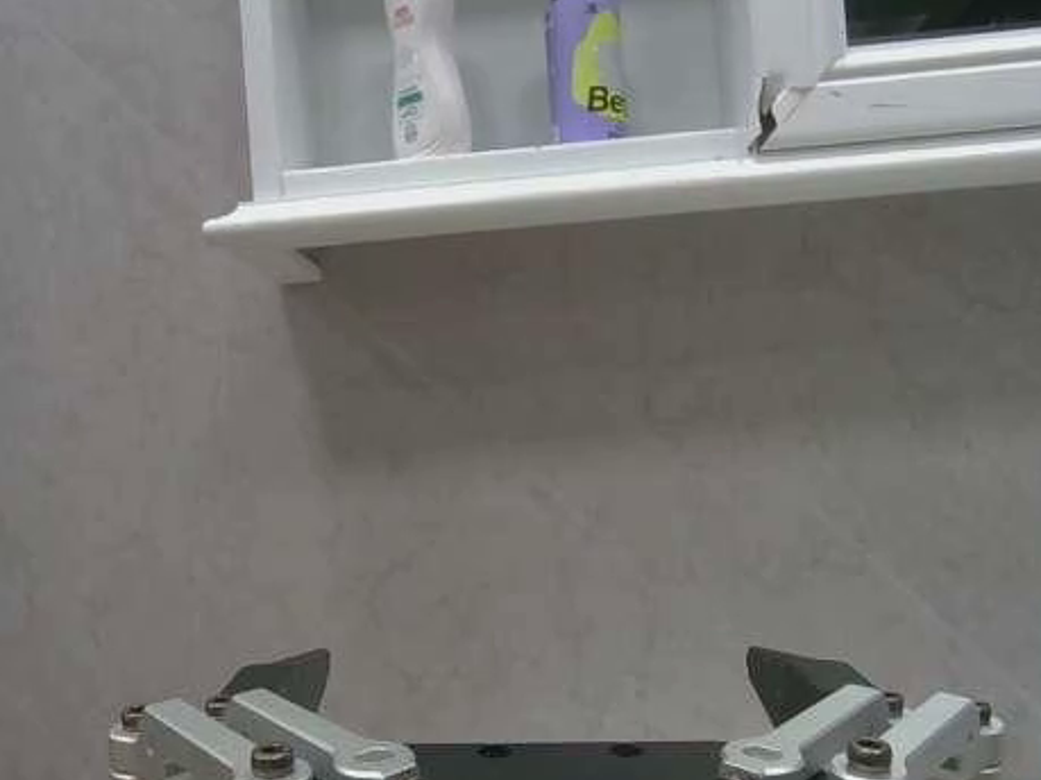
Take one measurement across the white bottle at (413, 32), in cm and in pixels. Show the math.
Actual size ≈ 3.4 cm
Opposite edges: (391, 34), (453, 31)
Apparent size = √((453 − 391)² + (34 − 31)²) = 62 px
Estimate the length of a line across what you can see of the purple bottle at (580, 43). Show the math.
Actual size ≈ 4.0 cm
Opposite edges: (547, 46), (619, 41)
Apparent size = √((619 − 547)² + (46 − 41)²) = 72 px
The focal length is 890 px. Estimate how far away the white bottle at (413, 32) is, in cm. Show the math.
Distance = focal length × actual size / apparent size = 890 × 3.4 / 62 = 48.8 cm
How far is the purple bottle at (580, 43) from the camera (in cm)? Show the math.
Distance = focal length × actual size / apparent size = 890 × 4.0 / 72 = 49.4 cm
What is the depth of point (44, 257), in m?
0.595
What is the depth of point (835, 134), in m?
0.449
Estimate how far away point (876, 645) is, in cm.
55.9
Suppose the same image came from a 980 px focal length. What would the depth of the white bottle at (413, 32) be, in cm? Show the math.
Distance = focal length × actual size / apparent size = 980 × 3.4 / 62 = 53.7 cm
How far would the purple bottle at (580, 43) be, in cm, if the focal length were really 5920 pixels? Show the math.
Distance = focal length × actual size / apparent size = 5920 × 4.0 / 72 = 328.9 cm
